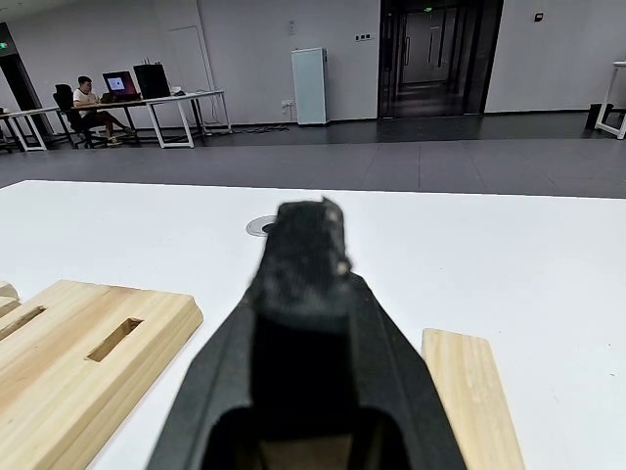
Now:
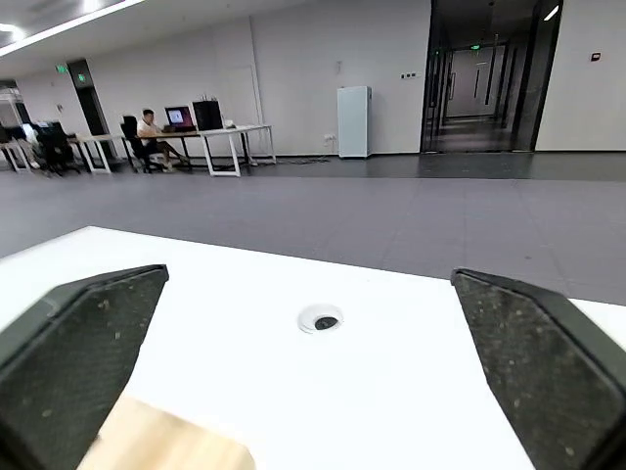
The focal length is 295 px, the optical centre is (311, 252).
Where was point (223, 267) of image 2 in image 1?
[172, 196]
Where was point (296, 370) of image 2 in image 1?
[245, 256]
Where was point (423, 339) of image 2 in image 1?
[361, 226]
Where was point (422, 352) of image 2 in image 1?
[359, 233]
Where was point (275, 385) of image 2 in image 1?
[224, 267]
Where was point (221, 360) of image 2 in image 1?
[171, 258]
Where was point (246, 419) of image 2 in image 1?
[196, 290]
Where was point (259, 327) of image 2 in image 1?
[209, 233]
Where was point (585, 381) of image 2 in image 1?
on the gripper
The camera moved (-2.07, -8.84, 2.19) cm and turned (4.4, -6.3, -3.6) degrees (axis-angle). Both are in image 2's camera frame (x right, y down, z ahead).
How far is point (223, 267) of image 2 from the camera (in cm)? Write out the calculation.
Same point in image 1: (172, 196)
Lens distortion: small
Corrected for the turn = (172, 196) rotated by (-4.4, 6.3, 3.6) degrees = (214, 214)
Parallax in y = 214 − 267 = -53 px
Pixels from centre = 214 − 252 = -38 px
Depth = (focal length × move down − pixels from centre × move ahead) ÷ parallax = (295 × (-8.84) − (-38) × 2.19) ÷ (-53) = (-2607.8 − (-83.22)) ÷ (-53) = -2524.58 ÷ (-53) = 47.6 cm
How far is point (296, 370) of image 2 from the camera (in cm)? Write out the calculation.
Same point in image 1: (245, 256)
Lens distortion: small
Corrected for the turn = (245, 256) rotated by (-4.4, 6.3, 3.6) degrees = (277, 275)
Parallax in y = 275 − 370 = -95 px
Pixels from centre = 275 − 252 = 23 px
Depth = (focal length × move down − pixels from centre × move ahead) ÷ parallax = (295 × (-8.84) − 23 × 2.19) ÷ (-95) = (-2607.8 − 50.37) ÷ (-95) = -2658.17 ÷ (-95) = 28.0 cm
